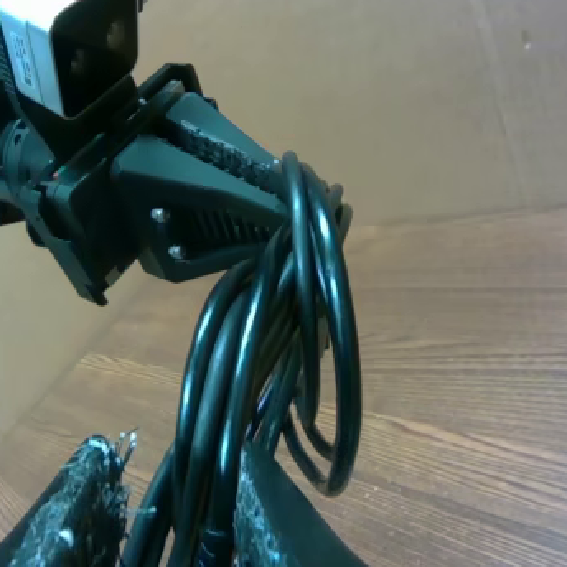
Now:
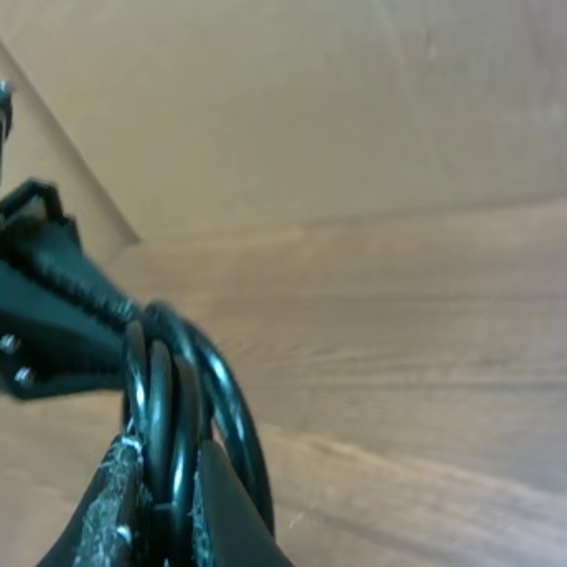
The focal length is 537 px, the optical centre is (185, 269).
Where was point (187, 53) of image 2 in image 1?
[274, 49]
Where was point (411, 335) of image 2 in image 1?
[491, 325]
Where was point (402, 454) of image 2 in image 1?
[483, 434]
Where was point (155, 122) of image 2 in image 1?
[236, 117]
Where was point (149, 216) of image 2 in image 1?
hidden
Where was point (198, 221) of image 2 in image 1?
hidden
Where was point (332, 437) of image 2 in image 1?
[408, 417]
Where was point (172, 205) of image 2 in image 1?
hidden
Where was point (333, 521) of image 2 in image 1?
[411, 493]
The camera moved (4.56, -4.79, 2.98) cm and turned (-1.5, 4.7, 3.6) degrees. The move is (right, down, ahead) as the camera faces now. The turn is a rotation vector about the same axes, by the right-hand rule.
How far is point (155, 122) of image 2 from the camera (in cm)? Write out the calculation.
In image 1: (236, 117)
Lens distortion: small
Without the rotation = (236, 117) rotated by (1.5, -4.7, -3.6) degrees = (182, 101)
Shift in x = 182 - 155 = 27 px
Pixels from centre = 182 - 185 = -3 px
Depth = (focal length × move right - pixels from centre × move ahead) / shift = (537 × 4.56 - (-3) × 2.98) / 27 = (2448.72 - (-8.94)) / 27 = 2457.66 / 27 = 91.0 cm
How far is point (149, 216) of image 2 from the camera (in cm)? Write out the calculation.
In image 1: hidden, so can't triangulate
Estimated depth ≈ 112.9 cm
